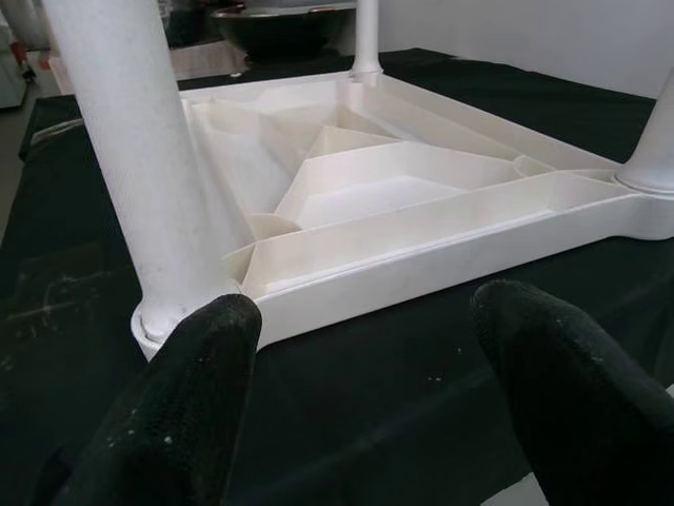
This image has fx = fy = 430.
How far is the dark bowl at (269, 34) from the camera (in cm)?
106.9
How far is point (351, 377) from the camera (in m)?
0.21
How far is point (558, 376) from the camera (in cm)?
7.1
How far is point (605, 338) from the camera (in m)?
0.07
